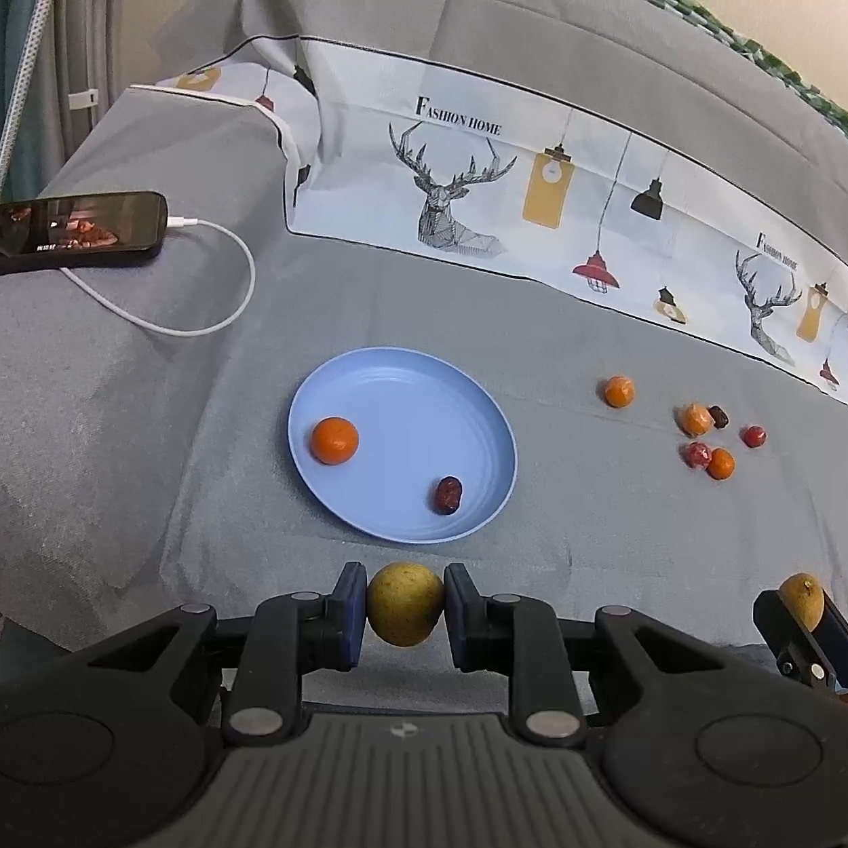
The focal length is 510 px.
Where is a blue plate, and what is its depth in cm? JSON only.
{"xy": [471, 401], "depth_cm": 47.6}
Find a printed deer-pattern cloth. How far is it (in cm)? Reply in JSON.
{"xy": [559, 184], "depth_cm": 65.3}
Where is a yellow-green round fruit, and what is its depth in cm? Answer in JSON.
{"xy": [405, 604], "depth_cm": 12.3}
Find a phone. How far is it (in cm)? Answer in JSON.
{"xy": [55, 231], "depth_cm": 25.6}
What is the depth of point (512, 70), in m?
0.55
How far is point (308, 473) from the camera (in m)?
0.39
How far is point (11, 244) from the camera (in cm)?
23.7
